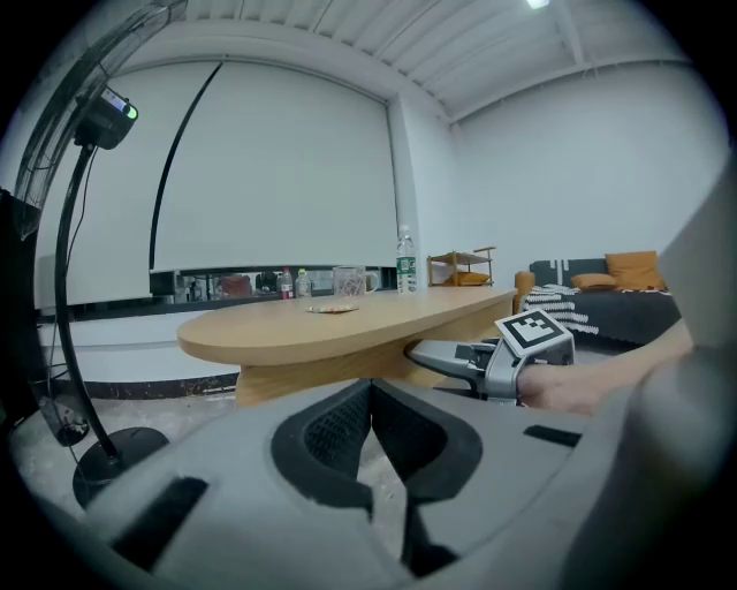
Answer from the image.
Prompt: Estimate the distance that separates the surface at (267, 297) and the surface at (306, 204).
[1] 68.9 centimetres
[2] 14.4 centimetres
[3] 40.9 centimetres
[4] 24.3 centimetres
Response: [1]

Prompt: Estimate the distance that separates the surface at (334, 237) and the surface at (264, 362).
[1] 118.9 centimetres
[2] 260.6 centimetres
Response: [1]

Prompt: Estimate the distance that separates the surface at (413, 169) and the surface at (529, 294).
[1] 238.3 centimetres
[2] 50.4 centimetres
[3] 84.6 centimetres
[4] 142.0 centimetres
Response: [4]

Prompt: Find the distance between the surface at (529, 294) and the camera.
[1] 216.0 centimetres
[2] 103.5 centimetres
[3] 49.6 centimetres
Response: [2]

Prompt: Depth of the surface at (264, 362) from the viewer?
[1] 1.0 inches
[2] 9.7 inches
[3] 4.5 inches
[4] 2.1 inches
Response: [3]

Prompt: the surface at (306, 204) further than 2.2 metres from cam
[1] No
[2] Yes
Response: [1]

